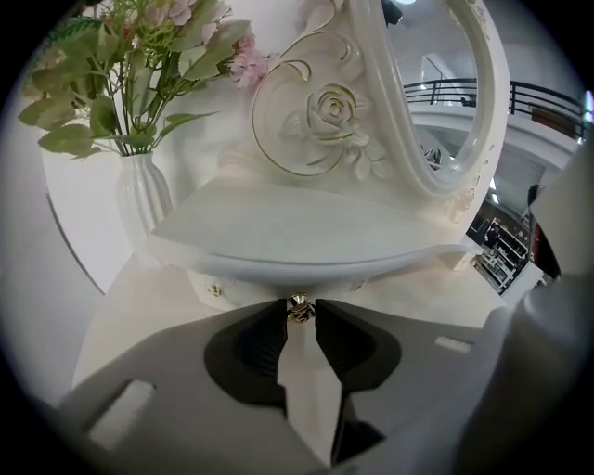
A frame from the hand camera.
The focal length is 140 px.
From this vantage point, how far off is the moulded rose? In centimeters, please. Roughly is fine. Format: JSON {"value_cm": 11}
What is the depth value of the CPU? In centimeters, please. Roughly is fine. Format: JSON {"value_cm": null}
